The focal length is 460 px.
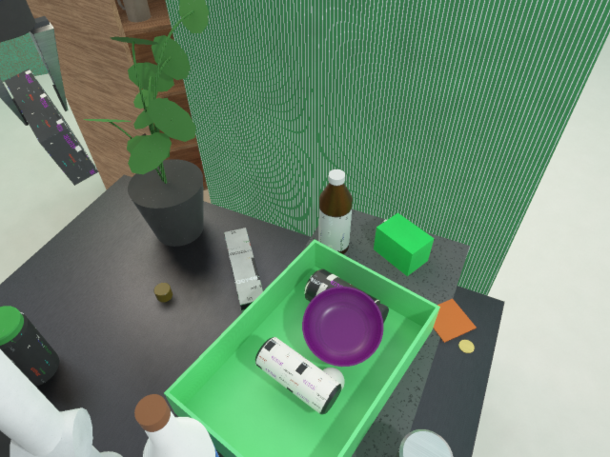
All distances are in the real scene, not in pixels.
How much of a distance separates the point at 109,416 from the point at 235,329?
0.241 m

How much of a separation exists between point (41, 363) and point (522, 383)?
132.1cm

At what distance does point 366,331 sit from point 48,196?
1.834 m

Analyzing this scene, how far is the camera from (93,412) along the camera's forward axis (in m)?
0.738

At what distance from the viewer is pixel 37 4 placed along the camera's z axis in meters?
1.308

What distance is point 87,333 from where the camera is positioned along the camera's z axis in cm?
83.8

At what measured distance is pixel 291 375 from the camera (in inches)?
27.16

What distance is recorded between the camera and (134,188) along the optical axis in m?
0.911

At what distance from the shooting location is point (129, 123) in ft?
4.672

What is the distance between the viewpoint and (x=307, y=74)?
108.9 centimetres

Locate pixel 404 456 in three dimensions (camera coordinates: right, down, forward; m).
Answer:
(0.123, 0.282, 0.572)

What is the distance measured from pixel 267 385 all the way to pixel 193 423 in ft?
0.826

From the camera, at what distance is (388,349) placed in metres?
0.803

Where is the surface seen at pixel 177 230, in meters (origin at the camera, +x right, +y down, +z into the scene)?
(-0.260, 0.005, 0.938)

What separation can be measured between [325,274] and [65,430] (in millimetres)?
471

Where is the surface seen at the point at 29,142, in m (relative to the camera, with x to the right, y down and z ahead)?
(-1.424, -0.445, 2.354)

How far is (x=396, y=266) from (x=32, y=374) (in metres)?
0.673

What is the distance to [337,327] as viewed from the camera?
779mm
